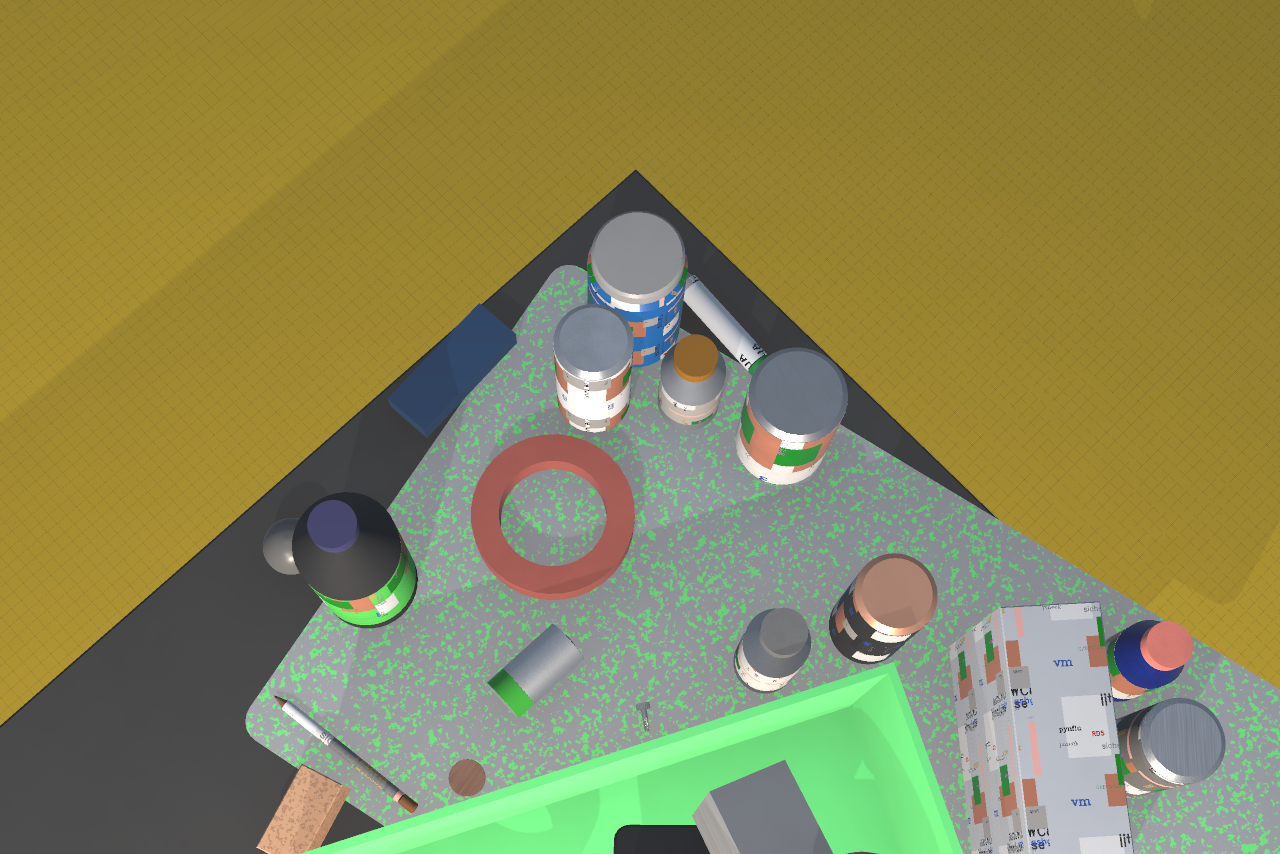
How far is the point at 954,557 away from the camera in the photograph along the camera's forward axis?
1.231 meters

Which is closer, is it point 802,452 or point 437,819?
point 437,819

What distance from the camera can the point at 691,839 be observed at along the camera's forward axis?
3.663ft

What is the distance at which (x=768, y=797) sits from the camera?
108.4 centimetres

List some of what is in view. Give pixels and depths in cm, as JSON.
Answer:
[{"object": "jar", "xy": [640, 279], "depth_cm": 112.9}, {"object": "can", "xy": [1169, 746], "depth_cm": 106.4}]

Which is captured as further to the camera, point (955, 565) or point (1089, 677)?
point (955, 565)

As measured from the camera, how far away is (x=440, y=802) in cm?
117.5

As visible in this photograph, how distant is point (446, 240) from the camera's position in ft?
6.983

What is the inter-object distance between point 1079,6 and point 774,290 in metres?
0.569

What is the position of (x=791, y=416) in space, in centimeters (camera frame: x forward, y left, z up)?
(113.0, -10.0, 0.7)

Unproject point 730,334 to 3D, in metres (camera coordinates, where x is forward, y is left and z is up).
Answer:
(1.255, -0.066, 0.068)

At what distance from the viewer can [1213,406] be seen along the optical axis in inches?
82.39

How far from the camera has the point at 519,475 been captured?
122.3 centimetres

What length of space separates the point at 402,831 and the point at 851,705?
34.0 cm

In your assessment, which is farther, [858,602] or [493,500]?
[493,500]

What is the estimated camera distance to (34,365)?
6.795 feet

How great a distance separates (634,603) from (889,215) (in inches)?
41.80

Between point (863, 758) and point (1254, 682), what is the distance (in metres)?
0.284
